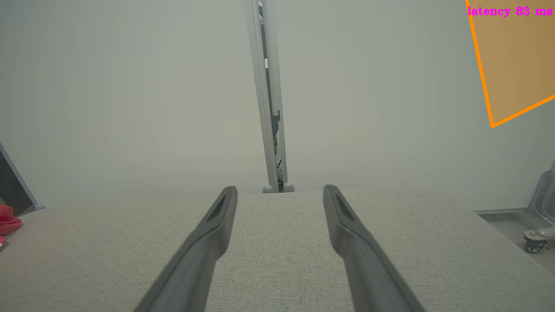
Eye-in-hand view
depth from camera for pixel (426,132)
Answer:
26.9 inches.
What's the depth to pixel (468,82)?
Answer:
24.2 inches.
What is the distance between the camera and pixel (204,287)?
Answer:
2.7 inches.
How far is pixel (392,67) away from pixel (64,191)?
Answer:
49.4 inches.
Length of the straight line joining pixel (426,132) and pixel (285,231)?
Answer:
24.5 inches.
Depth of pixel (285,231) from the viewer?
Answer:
13.6 inches.
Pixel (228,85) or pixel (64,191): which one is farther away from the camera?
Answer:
Pixel (64,191).
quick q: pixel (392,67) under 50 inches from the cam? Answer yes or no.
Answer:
Yes.
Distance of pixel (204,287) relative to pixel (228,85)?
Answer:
26.6 inches.
